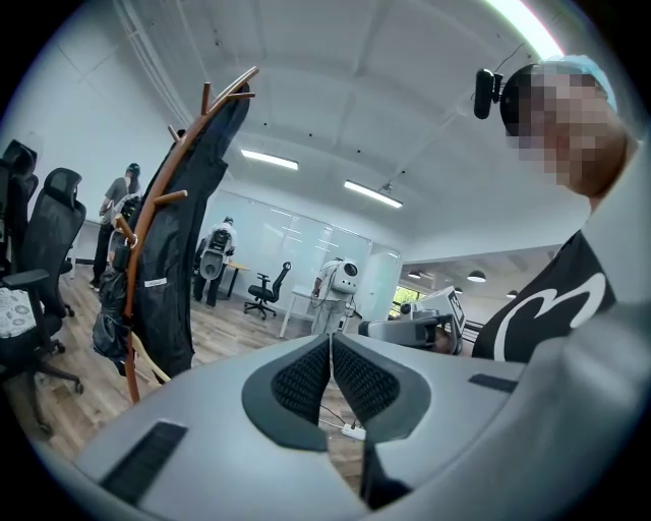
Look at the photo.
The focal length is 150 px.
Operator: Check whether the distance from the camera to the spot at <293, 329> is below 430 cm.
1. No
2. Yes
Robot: 2.
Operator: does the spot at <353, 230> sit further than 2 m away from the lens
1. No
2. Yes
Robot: 2.
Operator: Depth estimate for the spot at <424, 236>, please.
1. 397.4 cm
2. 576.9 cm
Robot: 1.
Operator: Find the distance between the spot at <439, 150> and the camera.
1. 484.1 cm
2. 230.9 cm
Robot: 2.
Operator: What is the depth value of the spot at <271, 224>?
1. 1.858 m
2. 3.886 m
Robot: 2.
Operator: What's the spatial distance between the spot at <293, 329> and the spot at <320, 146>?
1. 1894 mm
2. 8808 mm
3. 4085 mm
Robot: 3.
